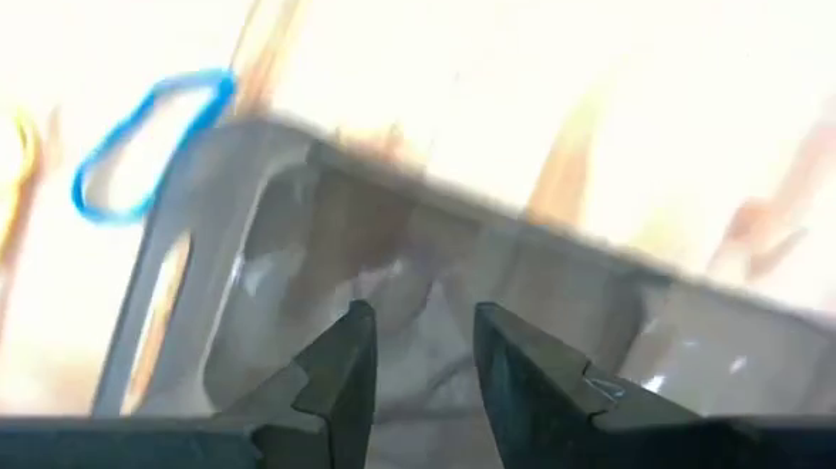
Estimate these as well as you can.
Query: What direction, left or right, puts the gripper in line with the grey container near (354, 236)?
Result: Left.
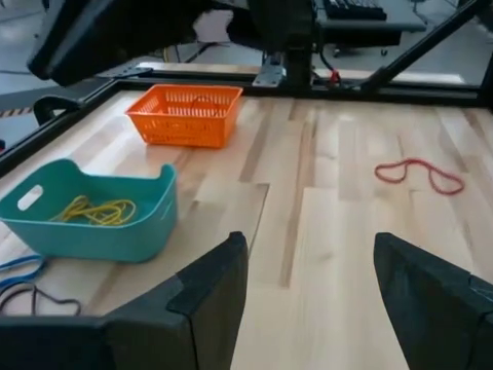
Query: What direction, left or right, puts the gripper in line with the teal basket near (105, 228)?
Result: Left.
